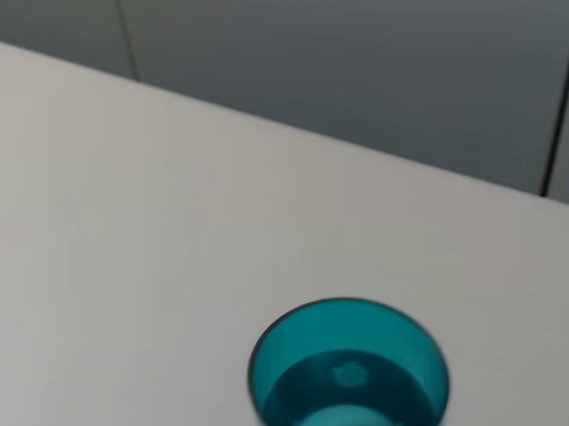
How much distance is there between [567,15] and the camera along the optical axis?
0.533m

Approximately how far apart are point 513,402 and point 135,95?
0.321 meters

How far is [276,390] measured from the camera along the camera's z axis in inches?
11.47

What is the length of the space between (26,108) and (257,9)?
220 millimetres

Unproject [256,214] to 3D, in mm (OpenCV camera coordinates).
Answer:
(-17, 1, 449)

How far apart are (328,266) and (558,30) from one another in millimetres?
257

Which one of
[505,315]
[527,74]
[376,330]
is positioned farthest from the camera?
[527,74]

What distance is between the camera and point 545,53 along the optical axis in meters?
0.558

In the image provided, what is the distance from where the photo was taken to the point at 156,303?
0.407 meters

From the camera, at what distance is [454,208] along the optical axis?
17.67 inches

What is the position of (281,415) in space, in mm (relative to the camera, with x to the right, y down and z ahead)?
(-1, 79, 296)

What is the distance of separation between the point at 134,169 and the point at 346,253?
14.9 cm

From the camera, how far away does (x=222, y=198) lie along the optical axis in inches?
18.10

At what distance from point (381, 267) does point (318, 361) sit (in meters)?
0.130

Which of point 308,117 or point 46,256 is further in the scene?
point 308,117

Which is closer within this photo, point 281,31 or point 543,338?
point 543,338

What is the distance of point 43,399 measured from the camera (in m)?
0.370

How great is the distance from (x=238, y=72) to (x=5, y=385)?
40.6 cm

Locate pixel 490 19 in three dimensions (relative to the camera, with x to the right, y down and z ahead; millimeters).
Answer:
(148, -139, 561)

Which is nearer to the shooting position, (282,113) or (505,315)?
(505,315)

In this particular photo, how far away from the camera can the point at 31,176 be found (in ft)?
1.578

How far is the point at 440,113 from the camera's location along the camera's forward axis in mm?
634

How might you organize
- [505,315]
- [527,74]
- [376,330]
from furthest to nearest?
[527,74], [505,315], [376,330]
